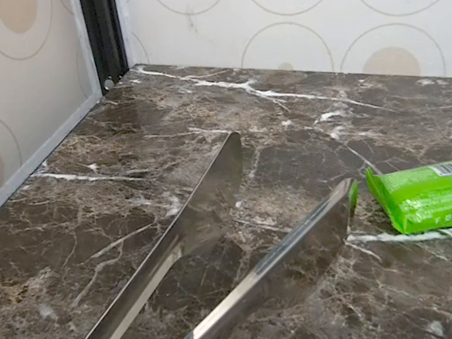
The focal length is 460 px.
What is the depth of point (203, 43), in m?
0.537
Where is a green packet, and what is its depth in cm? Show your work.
Position in the image: (440, 195)
Edges: (443, 162), (449, 226)
Apparent span = √((449 - 443)² + (226 - 162)²) = 64 px
Real span ≈ 3.9 cm
Distance = focal length · real span / apparent span = 460 · 3.9 / 64 = 28.0 cm
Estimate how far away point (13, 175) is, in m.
0.444
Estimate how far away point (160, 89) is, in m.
0.470
